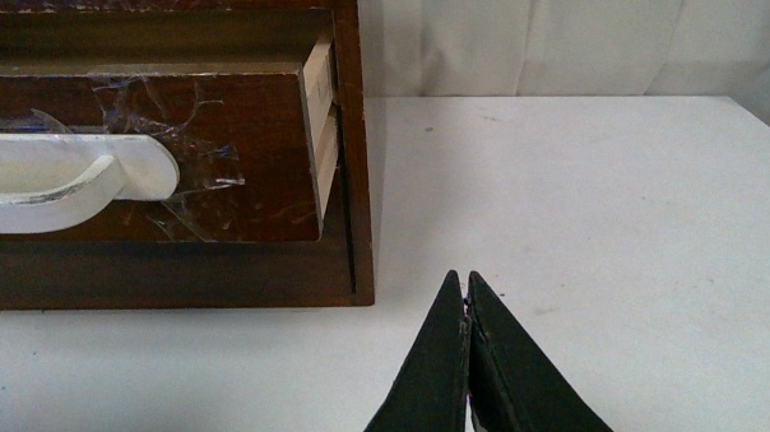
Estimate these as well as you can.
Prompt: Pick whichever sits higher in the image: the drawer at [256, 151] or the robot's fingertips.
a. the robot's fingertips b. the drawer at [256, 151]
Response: b.

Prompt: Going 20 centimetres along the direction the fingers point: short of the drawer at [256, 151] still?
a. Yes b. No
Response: b.

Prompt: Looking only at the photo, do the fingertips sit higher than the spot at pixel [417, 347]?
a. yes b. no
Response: a.

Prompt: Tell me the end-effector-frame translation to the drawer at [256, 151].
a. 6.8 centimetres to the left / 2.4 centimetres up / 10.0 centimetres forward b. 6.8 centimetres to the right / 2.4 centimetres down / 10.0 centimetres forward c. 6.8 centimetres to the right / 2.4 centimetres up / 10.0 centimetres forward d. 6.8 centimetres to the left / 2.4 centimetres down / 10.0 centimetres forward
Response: d.

